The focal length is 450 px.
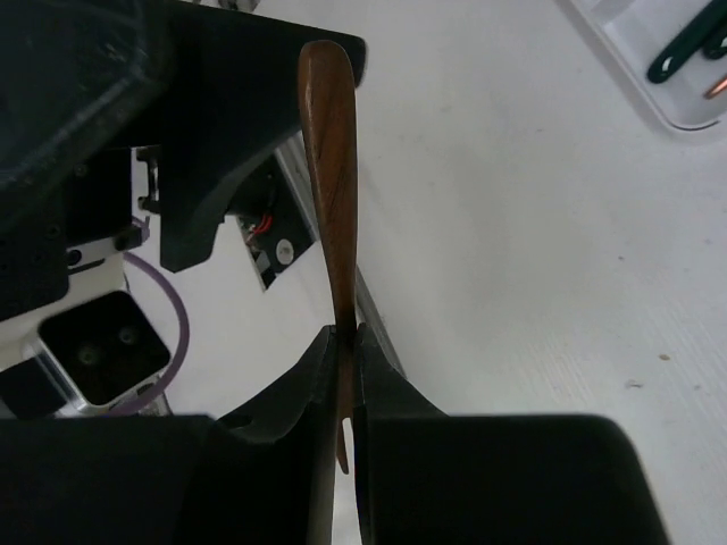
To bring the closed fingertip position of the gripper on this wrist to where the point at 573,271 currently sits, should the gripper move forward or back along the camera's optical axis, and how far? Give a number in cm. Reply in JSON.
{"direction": "forward", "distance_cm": 17.7}

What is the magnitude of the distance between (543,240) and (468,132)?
110mm

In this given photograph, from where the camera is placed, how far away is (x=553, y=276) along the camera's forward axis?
0.335m

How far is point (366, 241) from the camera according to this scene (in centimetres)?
45.3

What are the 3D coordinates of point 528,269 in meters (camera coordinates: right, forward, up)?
(0.126, 0.347, 0.005)

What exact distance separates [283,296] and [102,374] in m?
0.365

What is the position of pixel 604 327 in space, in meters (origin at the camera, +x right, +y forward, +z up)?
(0.169, 0.315, -0.037)

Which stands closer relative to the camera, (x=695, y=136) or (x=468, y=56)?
(x=695, y=136)

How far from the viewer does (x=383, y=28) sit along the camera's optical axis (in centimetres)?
42.0

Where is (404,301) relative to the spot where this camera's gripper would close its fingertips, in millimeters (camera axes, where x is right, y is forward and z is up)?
(42, 278, -5)

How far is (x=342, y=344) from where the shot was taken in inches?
5.03

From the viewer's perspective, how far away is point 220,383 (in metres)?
0.652

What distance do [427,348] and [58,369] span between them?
30.1 centimetres

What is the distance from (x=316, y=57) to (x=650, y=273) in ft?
0.926

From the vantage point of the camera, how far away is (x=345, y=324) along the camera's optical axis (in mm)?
137

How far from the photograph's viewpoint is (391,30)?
1.360 ft

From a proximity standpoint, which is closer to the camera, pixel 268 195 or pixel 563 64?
pixel 563 64

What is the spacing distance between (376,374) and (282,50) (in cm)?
9.9

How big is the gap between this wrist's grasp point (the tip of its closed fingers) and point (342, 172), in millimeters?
61

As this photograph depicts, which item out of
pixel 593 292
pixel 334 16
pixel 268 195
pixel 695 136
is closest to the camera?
pixel 695 136

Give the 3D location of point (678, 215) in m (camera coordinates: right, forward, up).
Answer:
(0.199, 0.282, 0.038)

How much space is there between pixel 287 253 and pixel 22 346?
1.196 ft

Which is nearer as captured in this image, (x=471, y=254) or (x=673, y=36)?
(x=673, y=36)

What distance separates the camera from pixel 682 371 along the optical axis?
0.286m

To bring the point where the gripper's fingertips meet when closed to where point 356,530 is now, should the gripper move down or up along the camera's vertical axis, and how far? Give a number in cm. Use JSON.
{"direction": "down", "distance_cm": 2.1}

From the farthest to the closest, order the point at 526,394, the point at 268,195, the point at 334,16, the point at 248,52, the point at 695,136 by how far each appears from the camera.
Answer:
the point at 268,195 > the point at 334,16 > the point at 526,394 > the point at 695,136 > the point at 248,52

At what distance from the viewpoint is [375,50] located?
0.428 m
